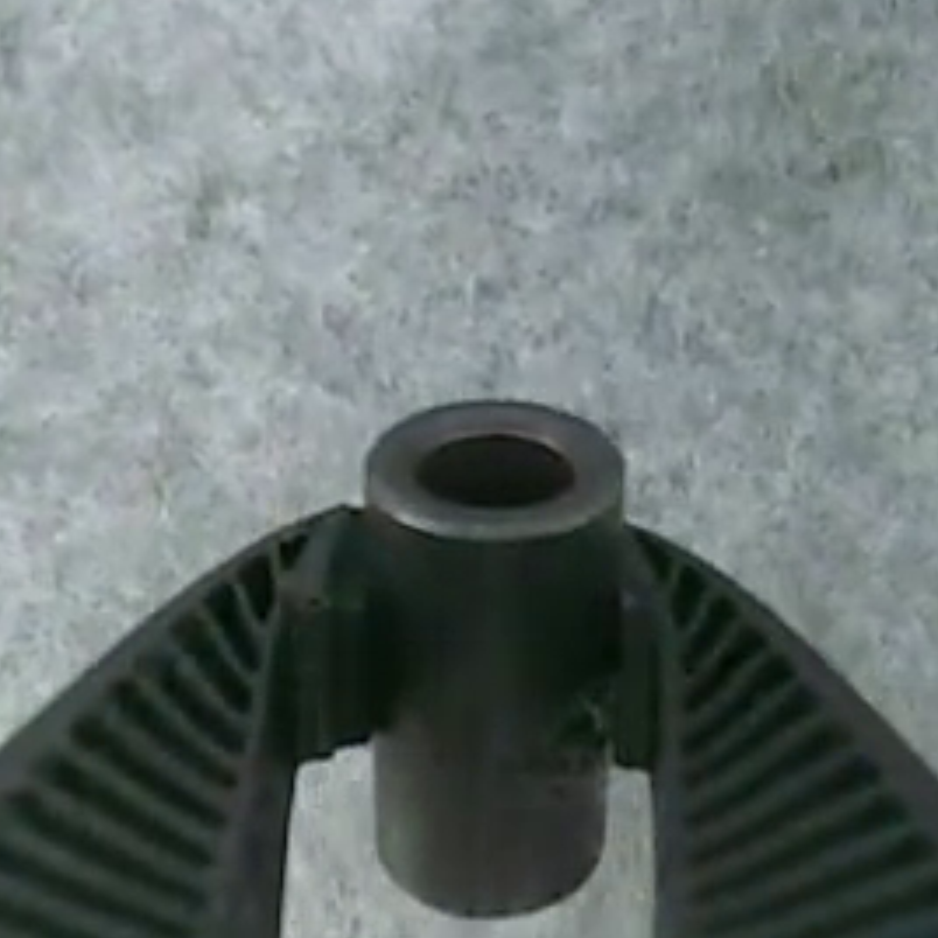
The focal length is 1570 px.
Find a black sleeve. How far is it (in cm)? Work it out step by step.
Location: (495, 691)
Edges: (456, 404), (495, 917)
Size in the image = √((495 - 456)² + (917 - 404)²) = 514 px
True size ≈ 4.3 cm
Depth = focal length × true size / size in the image = 1570 × 4.3 / 514 = 13.1 cm
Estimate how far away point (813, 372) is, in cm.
26.1
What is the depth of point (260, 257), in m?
0.275
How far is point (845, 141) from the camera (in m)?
0.268
